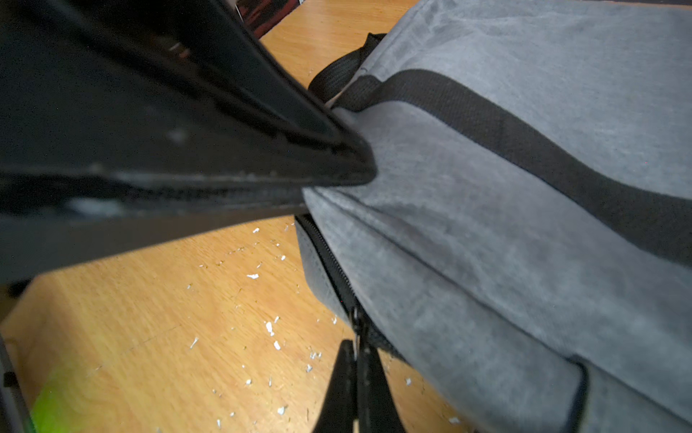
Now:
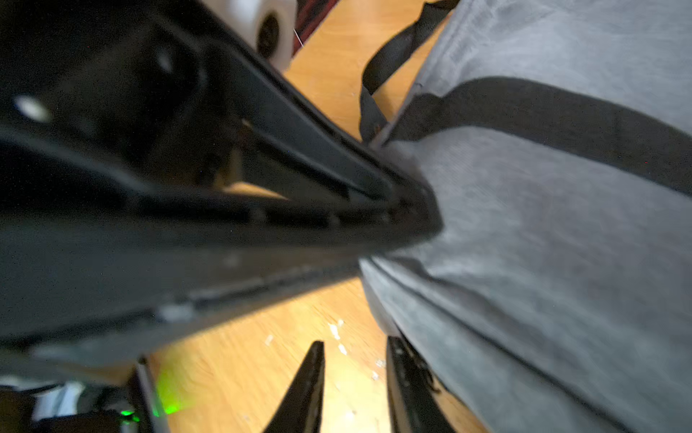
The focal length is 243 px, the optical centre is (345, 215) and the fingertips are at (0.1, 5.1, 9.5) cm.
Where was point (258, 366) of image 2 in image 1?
[178, 372]
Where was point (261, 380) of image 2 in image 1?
[181, 387]
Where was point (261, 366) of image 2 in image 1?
[182, 371]
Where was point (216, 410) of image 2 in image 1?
[118, 428]
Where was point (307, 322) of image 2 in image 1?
[241, 321]
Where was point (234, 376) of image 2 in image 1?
[147, 387]
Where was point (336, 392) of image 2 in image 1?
[268, 389]
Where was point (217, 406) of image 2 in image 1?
[121, 424]
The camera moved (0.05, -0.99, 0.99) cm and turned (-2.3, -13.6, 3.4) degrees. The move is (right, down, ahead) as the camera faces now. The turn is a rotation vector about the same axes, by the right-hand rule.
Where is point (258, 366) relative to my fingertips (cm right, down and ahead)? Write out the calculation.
Same point in image 1: (178, 372)
Lens distortion: small
Corrected for the turn = (178, 372) rotated by (2.3, 13.6, -3.4) degrees = (262, 349)
Shift in y = 349 - 366 = -17 px
Pixels from centre = 349 - 215 = 134 px
Depth = (focal length * move down - pixels from centre * move ahead) / shift = (243 * (-0.99) - 134 * 0.99) / (-17) = (-240.57 - 132.66) / (-17) = -373.23 / (-17) = 22.0 cm
Right of the camera ≈ -8.0 cm
Down from the camera ≈ 12.7 cm
Offset = (right, down, depth) - fingertips = (-8.0, 12.7, 22.0) - (0.1, 5.1, 9.5) = (-8.1, 7.6, 12.5) cm
If I closed now, would that point be between the fingertips? no
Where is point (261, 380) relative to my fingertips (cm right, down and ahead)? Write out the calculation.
Same point in image 1: (181, 387)
Lens distortion: small
Corrected for the turn = (181, 387) rotated by (2.3, 13.6, -3.4) degrees = (266, 362)
Shift in y = 362 - 380 = -18 px
Pixels from centre = 362 - 215 = 147 px
Depth = (focal length * move down - pixels from centre * move ahead) / shift = (243 * (-0.99) - 147 * 0.99) / (-18) = (-240.57 - 145.53) / (-18) = -386.1 / (-18) = 21.5 cm
Right of the camera ≈ -7.5 cm
Down from the camera ≈ 13.6 cm
Offset = (right, down, depth) - fingertips = (-7.5, 13.6, 21.5) - (0.1, 5.1, 9.5) = (-7.6, 8.5, 12.0) cm
If I closed now, would that point be between the fingertips? no
